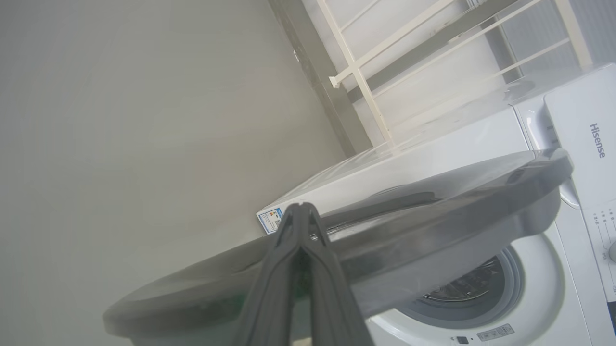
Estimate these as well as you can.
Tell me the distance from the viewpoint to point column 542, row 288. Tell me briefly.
Roughly 43.2 cm.
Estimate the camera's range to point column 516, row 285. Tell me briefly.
Roughly 46.1 cm from the viewpoint.
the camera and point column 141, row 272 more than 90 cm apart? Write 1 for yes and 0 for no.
0
